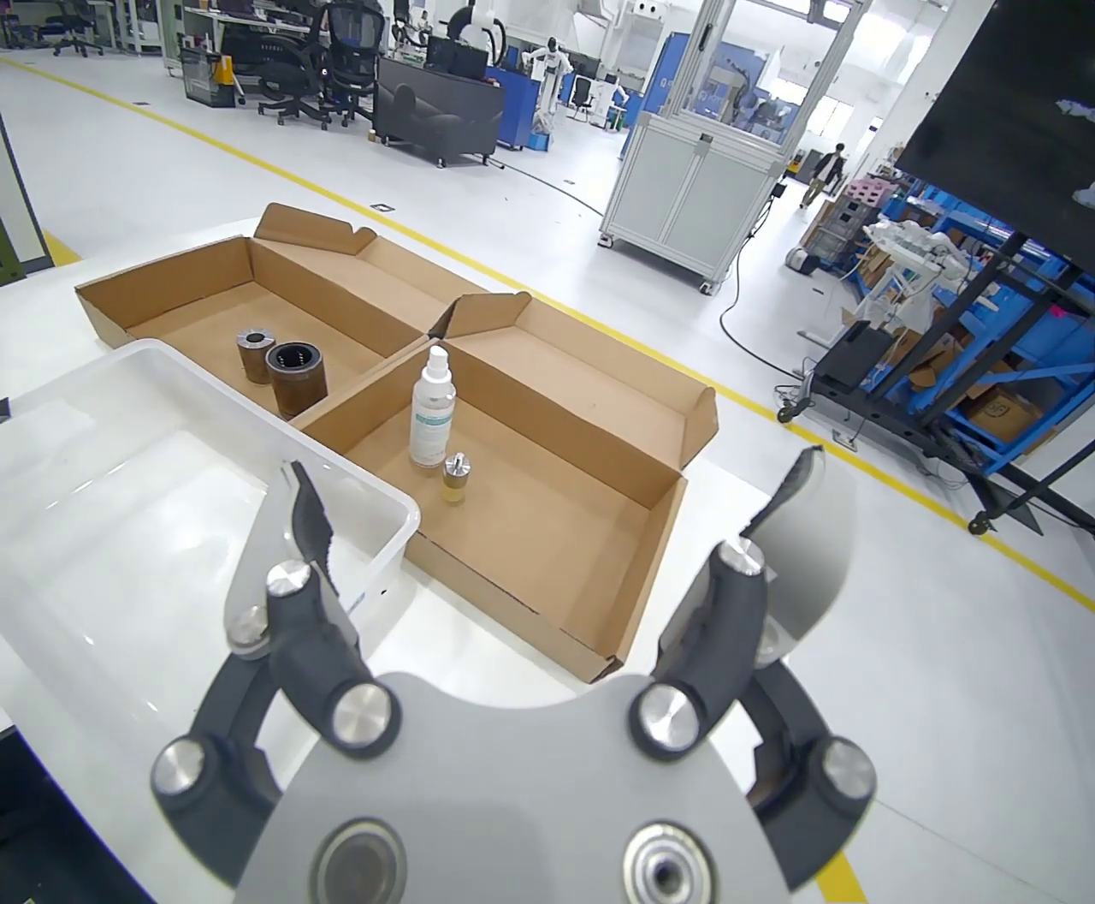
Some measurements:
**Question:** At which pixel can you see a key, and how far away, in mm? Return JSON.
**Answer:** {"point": null, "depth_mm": null}

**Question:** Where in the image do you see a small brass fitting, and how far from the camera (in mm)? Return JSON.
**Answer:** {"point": [453, 482], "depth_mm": 395}

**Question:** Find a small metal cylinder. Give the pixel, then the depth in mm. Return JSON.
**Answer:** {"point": [251, 352], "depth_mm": 428}

